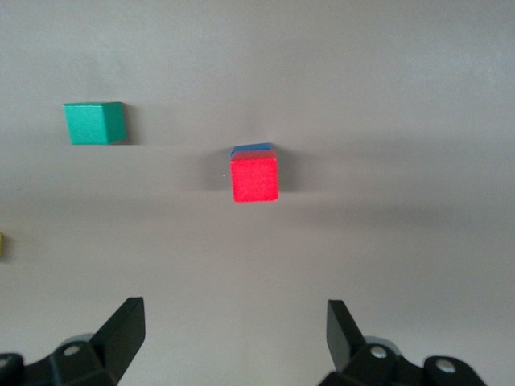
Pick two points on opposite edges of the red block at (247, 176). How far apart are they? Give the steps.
Real size: about 5.1 cm
Opposite edges: (230, 177), (277, 175)
Apparent size = sqrt((277 - 230)^2 + (177 - 175)^2) = 47 px
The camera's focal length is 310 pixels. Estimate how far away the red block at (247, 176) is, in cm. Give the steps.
Depth = focal length * real size / apparent size = 310 * 5.1 / 47 = 33.6 cm
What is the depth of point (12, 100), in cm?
41.3
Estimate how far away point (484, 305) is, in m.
0.48
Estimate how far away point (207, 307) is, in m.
0.50
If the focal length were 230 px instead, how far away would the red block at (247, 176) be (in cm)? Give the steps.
Depth = focal length * real size / apparent size = 230 * 5.1 / 47 = 25.0 cm
